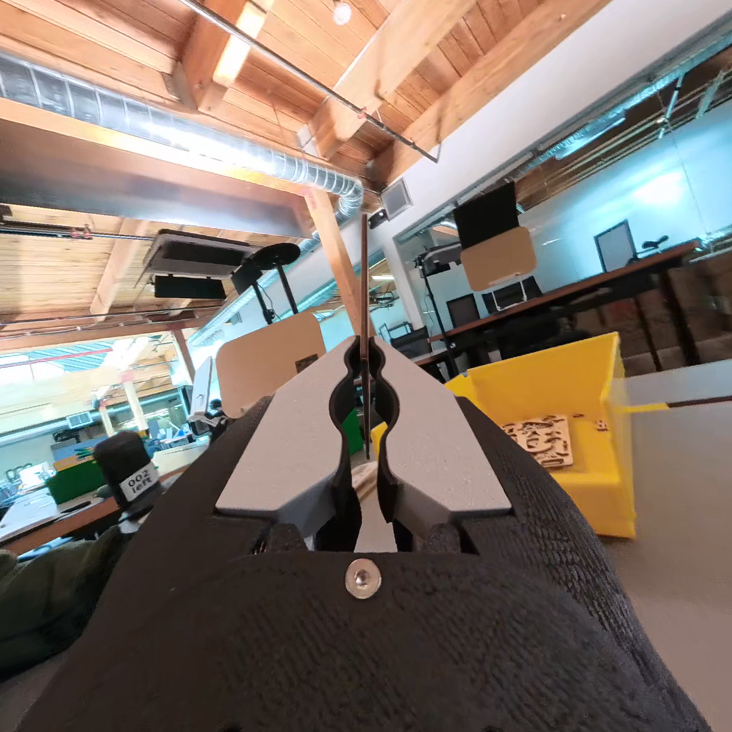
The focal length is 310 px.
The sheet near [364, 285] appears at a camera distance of 0.14 meters.
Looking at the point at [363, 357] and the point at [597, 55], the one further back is the point at [597, 55].
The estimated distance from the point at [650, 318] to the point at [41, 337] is 8.25 meters.
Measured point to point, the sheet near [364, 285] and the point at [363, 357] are 0.04 meters apart.
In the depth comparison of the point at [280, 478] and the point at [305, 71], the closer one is the point at [280, 478].
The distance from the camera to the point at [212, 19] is 1.67 meters.
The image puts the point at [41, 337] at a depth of 4.93 meters.
